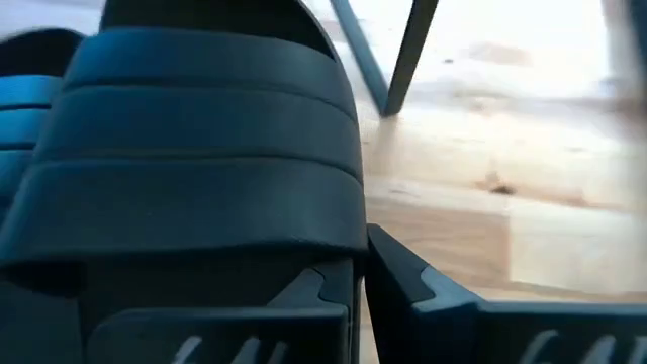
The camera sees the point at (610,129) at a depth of 19.0 cm.
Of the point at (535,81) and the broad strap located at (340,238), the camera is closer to the broad strap located at (340,238).
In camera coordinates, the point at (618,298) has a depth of 15.7 cm.
